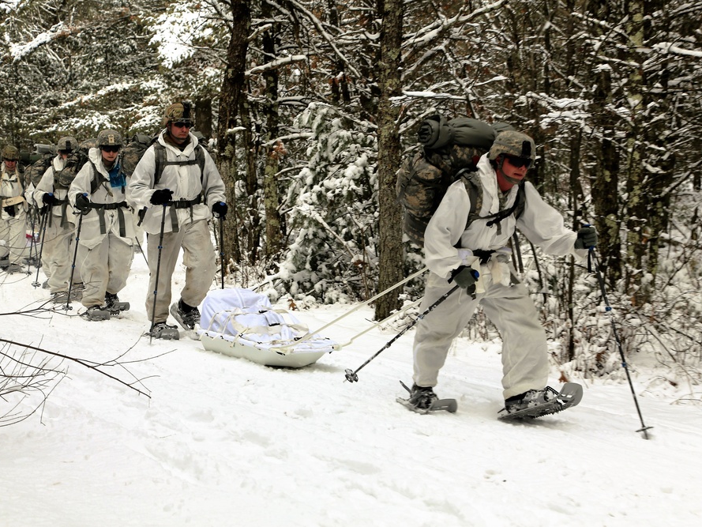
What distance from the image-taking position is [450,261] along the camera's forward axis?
483cm

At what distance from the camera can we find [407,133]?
11.1m

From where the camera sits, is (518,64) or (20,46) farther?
(20,46)

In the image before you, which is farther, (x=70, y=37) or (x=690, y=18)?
(x=70, y=37)

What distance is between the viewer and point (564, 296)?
860cm

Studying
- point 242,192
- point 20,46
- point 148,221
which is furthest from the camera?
point 20,46

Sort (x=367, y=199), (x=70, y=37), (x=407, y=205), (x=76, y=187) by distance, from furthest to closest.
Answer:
(x=70, y=37) → (x=367, y=199) → (x=76, y=187) → (x=407, y=205)

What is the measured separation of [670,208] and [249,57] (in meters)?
9.69

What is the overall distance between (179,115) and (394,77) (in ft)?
9.56

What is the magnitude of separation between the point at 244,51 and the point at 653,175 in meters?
7.11

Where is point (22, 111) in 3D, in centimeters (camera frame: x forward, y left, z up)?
(2509, 1263, 583)

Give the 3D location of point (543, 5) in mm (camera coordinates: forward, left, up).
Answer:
(11480, -3439, 4595)

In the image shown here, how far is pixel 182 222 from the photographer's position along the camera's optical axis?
7.87 m

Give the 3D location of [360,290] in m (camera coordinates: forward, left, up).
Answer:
(11.61, -0.17, -0.48)

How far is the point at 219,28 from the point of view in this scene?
47.0 feet

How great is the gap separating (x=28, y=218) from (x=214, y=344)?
10.3 metres

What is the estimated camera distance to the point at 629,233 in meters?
8.64

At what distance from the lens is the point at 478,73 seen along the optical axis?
38.5 ft

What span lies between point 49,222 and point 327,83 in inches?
243

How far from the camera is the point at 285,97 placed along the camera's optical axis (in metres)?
13.3

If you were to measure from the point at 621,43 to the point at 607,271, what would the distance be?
343 cm

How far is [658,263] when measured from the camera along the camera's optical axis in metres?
13.7

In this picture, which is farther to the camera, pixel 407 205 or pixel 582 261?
pixel 582 261
